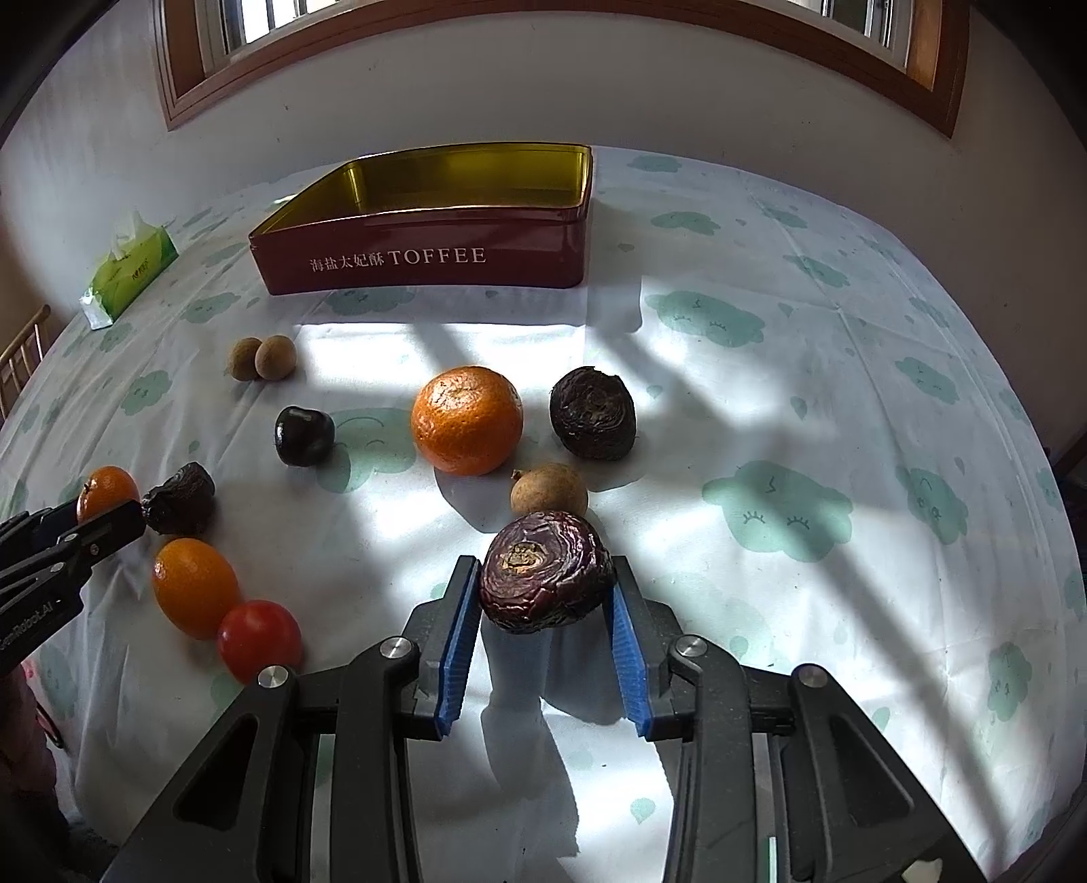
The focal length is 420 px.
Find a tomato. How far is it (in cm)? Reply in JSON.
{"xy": [258, 633], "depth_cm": 10.0}
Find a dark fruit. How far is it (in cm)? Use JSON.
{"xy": [549, 568], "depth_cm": 10.1}
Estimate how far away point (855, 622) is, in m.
0.120
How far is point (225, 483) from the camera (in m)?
0.157
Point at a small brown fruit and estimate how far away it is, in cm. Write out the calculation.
Location: (552, 485)
Edge pixels: (512, 488), (586, 489)
Apparent size = √((586 - 512)² + (489 - 488)²) = 74 px
Real size ≈ 2.4 cm
Depth = focal length × real size / apparent size = 420 × 2.4 / 74 = 13.6 cm
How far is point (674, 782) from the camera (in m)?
0.096
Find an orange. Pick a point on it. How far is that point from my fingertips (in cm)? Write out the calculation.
Where the fingertips would meet: at (545, 576), depth ≈ 12.9 cm
Orange: at (466, 415), depth ≈ 13.8 cm
Forward = object depth - fingertip depth = 13.8 - 12.9 = 0.9 cm
Right of the fingertips ≈ -2.6 cm
Down from the fingertips ≈ -5.2 cm
Total distance = √(forward² + right² + down²) = √(0.9² + (-2.6)² + (-5.2)²) = 5.9 cm
